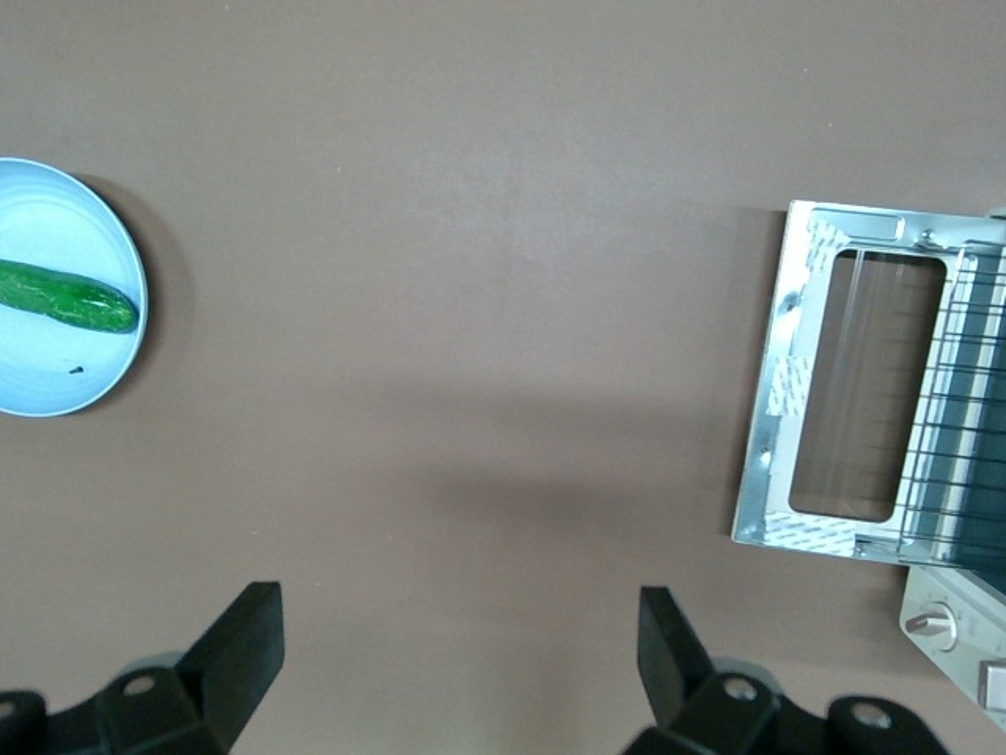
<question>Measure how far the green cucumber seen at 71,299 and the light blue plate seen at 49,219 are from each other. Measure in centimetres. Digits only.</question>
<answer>8.6</answer>
